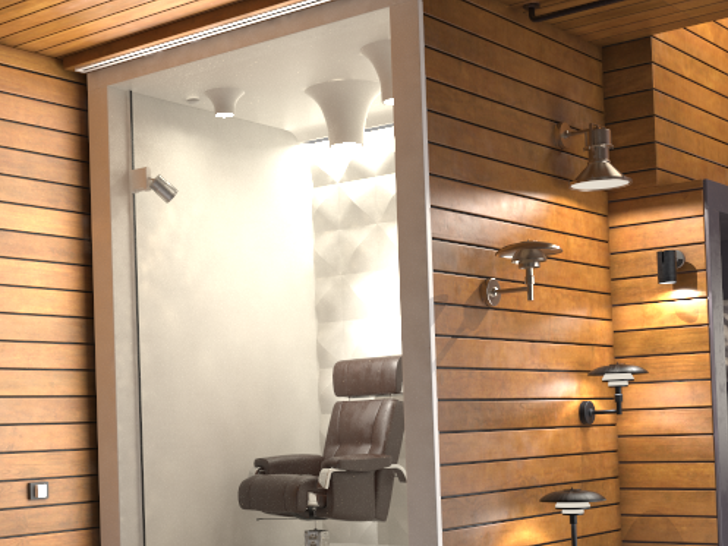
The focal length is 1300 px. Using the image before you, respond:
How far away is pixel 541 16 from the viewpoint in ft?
20.0

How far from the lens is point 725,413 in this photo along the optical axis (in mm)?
6518

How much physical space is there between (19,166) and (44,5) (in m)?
0.88

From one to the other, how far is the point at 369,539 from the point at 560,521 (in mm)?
1648

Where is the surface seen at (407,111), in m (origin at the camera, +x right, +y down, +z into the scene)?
(0.18, -0.66, 5.50)

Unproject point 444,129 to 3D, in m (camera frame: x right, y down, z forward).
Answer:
(0.33, -0.60, 5.59)

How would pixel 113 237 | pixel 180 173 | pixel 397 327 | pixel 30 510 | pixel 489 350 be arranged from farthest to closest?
pixel 397 327 → pixel 180 173 → pixel 113 237 → pixel 30 510 → pixel 489 350

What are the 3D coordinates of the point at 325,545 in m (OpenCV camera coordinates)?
(-0.20, 1.43, 6.72)

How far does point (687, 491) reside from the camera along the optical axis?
646 centimetres

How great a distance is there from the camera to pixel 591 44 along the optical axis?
269 inches

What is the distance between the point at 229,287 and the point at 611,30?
2.40 meters

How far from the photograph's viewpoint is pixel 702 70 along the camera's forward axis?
24.0 ft

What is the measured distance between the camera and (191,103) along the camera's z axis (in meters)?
6.94

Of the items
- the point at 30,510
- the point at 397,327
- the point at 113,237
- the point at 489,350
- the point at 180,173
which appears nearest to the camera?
the point at 489,350

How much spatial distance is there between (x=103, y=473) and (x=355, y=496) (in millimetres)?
1281

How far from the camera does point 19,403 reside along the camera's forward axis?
241 inches

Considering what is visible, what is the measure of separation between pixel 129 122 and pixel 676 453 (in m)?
3.22

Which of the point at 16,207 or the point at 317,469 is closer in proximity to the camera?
the point at 16,207

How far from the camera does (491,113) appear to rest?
5932 millimetres

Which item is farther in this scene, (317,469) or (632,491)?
(317,469)

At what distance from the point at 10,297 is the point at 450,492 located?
234 cm

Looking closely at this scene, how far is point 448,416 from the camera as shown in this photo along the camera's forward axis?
541cm
